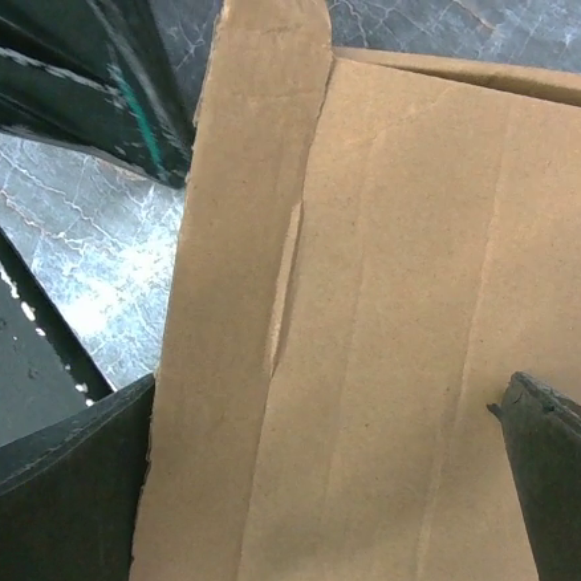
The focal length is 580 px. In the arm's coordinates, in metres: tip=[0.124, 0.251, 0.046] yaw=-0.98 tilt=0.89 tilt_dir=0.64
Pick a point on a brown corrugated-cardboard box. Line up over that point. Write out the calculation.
Brown corrugated-cardboard box: at (466, 222)
Where the gripper would land: (334, 384)
Error right in the image ≈ 0.034 m
Error up in the image ≈ 0.042 m
Image right, in the arm's axes = (cos(yaw), sin(yaw)) = (cos(-0.98), sin(-0.98)) = (0.557, -0.830)
Image up, in the arm's axes = (-sin(yaw), cos(yaw)) = (0.830, 0.557)
Move = error right * image right + error up * image up = 0.034 * (0.557, -0.830) + 0.042 * (0.830, 0.557) = (0.054, -0.005) m
New position = tip + move = (0.124, 0.251) + (0.054, -0.005) = (0.178, 0.246) m
Distance to move = sqrt(0.054^2 + (-0.005)^2) = 0.054 m
Lined up before moving (within 0.02 m)? 0.054 >= 0.02, so no
